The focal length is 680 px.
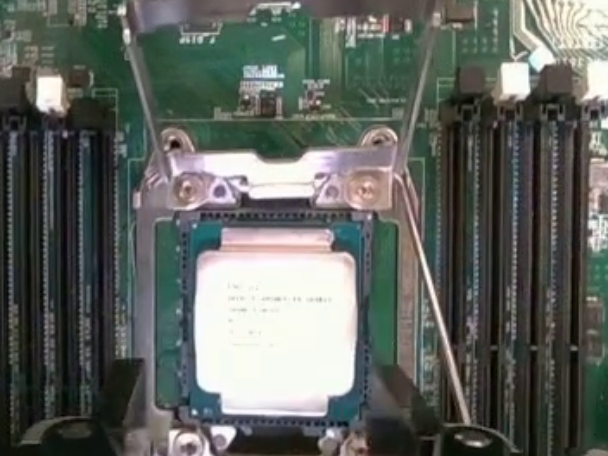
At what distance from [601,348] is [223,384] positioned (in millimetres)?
103

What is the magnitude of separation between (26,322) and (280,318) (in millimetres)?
72

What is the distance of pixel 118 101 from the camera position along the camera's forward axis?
0.607 feet

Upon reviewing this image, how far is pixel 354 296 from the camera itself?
18.6 centimetres

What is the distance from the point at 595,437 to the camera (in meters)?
0.20

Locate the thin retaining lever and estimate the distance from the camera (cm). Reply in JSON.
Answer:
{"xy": [430, 287], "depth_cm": 19.1}

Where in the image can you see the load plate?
(282, 11)

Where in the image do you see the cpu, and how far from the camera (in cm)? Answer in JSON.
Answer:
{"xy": [275, 330], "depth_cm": 18.4}

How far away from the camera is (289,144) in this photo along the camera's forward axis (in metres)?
0.19

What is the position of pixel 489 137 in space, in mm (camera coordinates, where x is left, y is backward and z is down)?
(-48, -188, -24)

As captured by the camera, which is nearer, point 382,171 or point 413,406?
point 413,406

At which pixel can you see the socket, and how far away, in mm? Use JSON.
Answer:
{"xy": [154, 272], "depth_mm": 187}

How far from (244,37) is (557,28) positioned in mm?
84

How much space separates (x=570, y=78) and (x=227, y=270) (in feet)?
0.32

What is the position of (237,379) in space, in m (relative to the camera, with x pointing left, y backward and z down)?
(0.018, -0.185, 0.041)

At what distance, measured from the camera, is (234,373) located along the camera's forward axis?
0.605ft

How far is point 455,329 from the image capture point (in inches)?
7.56

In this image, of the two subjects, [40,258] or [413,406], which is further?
[40,258]

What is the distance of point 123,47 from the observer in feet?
0.60

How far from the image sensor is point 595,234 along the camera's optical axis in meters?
0.20
